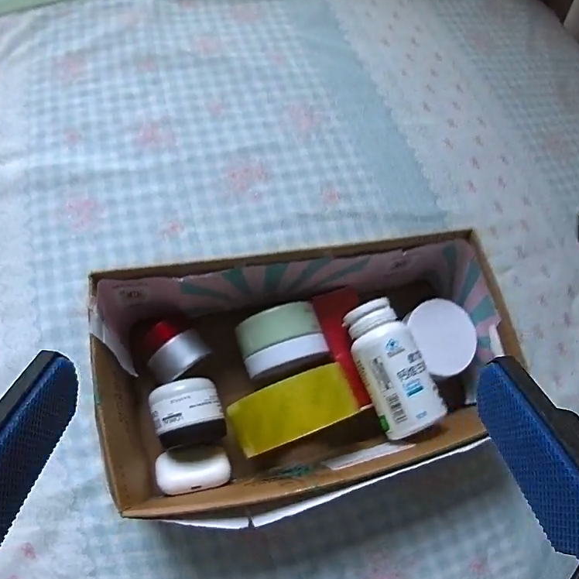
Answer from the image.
Sliding the round white lid over to the white earbud case at <193, 471> would move it in the image in this vertical direction: down.
direction to move the silver-capped red jar at <176, 353> to reach the yellow tape roll, left or right: right
the way the round white lid has to move sideways to be horizontally centred in the shot: left.
